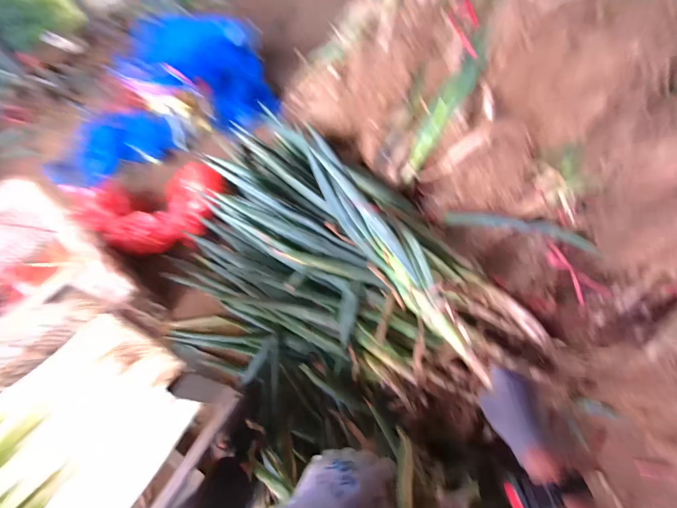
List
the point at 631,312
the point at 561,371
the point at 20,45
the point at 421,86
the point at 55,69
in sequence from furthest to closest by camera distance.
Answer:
the point at 55,69 → the point at 20,45 → the point at 421,86 → the point at 561,371 → the point at 631,312

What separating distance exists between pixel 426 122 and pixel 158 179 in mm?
987

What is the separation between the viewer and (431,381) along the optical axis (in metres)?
0.679

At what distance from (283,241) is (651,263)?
78.8 centimetres

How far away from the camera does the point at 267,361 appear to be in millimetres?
738

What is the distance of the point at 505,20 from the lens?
60.0cm

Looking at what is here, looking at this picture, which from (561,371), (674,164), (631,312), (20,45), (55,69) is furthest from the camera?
(55,69)

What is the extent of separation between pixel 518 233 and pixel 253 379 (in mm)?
703

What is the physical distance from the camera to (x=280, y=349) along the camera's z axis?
0.740 metres

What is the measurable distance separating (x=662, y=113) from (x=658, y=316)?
40.3 cm

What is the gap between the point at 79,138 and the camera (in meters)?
1.074

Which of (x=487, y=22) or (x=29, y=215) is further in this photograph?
(x=29, y=215)

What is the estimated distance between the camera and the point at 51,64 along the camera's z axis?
52.61 inches

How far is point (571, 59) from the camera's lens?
0.594m

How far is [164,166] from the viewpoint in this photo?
1.124m

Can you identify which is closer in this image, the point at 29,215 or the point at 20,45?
the point at 29,215

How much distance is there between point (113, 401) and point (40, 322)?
0.267 meters

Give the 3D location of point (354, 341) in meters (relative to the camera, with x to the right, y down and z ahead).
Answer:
(0.038, 0.208, 0.716)

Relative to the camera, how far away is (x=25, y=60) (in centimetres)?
125.0

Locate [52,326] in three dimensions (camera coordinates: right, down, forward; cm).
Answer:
(-59.0, 15.0, 62.0)

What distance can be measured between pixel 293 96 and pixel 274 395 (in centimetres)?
81.1

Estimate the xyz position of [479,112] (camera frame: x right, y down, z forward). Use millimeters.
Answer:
(314, -316, 671)

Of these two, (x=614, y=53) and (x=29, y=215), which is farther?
(x=29, y=215)
